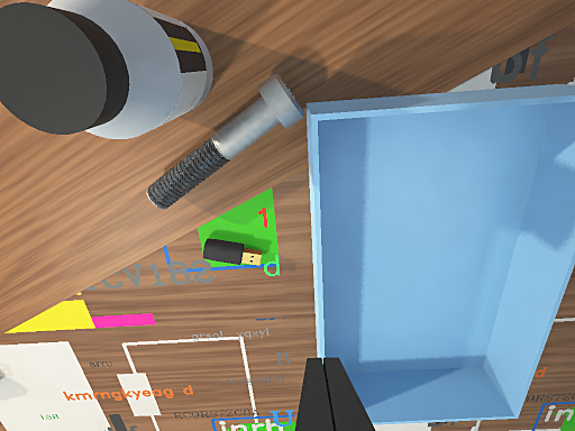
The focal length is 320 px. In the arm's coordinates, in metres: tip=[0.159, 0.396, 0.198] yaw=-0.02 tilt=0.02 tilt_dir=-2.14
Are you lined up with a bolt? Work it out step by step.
Bolt: at (228, 141)
Spot straight below the gripper: (304, 209)
Offset right in the image ≈ -0.039 m
Offset up in the image ≈ 0.046 m
Image right, in the arm's axes = (cos(yaw), sin(yaw)) = (cos(-0.02), sin(-0.02)) = (1.000, -0.020)
Image up, in the arm's axes = (-sin(yaw), cos(yaw)) = (0.020, 1.000)
Move = offset right × image right + offset up × image up = -0.039 × (1.000, -0.020) + 0.046 × (0.020, 1.000) = (-0.038, 0.047) m
Target = tip + move = (0.159, 0.396) + (-0.038, 0.047) = (0.121, 0.443) m
Length of the move = √((-0.038)² + 0.047²) = 0.060 m
Lined up (within 0.02 m)? 0.060 ≥ 0.02, so no
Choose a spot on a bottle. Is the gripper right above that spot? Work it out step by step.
Bottle: at (99, 66)
Spot straight below the gripper: (304, 209)
Offset right in the image ≈ -0.056 m
Offset up in the image ≈ 0.081 m
Image right, in the arm's axes = (cos(yaw), sin(yaw)) = (cos(-0.02), sin(-0.02)) = (1.000, -0.020)
Image up, in the arm's axes = (-sin(yaw), cos(yaw)) = (0.020, 1.000)
Move = offset right × image right + offset up × image up = -0.056 × (1.000, -0.020) + 0.081 × (0.020, 1.000) = (-0.054, 0.082) m
Target = tip + move = (0.159, 0.396) + (-0.054, 0.082) = (0.105, 0.478) m
Length of the move = √((-0.054)² + 0.082²) = 0.098 m
Lined up (within 0.02 m)? 0.098 ≥ 0.02, so no
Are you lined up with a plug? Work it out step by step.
Plug: at (230, 253)
Spot straight below the gripper: (304, 209)
Offset right in the image ≈ -0.046 m
Offset up in the image ≈ -0.024 m
Image right, in the arm's axes = (cos(yaw), sin(yaw)) = (cos(-0.02), sin(-0.02)) = (1.000, -0.020)
Image up, in the arm's axes = (-sin(yaw), cos(yaw)) = (0.020, 1.000)
Move = offset right × image right + offset up × image up = -0.046 × (1.000, -0.020) + (-0.024) × (0.020, 1.000) = (-0.046, -0.023) m
Target = tip + move = (0.159, 0.396) + (-0.046, -0.023) = (0.113, 0.373) m
Length of the move = √((-0.046)² + (-0.023)²) = 0.051 m
Lined up (within 0.02 m)? 0.051 ≥ 0.02, so no
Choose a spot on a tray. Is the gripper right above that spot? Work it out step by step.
Tray: at (441, 245)
Spot straight below the gripper: (304, 209)
Offset right in the image ≈ 0.089 m
Offset up in the image ≈ -0.025 m
Image right, in the arm's axes = (cos(yaw), sin(yaw)) = (cos(-0.02), sin(-0.02)) = (1.000, -0.020)
Image up, in the arm's axes = (-sin(yaw), cos(yaw)) = (0.020, 1.000)
Move = offset right × image right + offset up × image up = 0.089 × (1.000, -0.020) + (-0.025) × (0.020, 1.000) = (0.088, -0.027) m
Target = tip + move = (0.159, 0.396) + (0.088, -0.027) = (0.247, 0.369) m
Length of the move = √(0.088² + (-0.027)²) = 0.092 m
Lined up (within 0.02 m)? 0.092 ≥ 0.02, so no
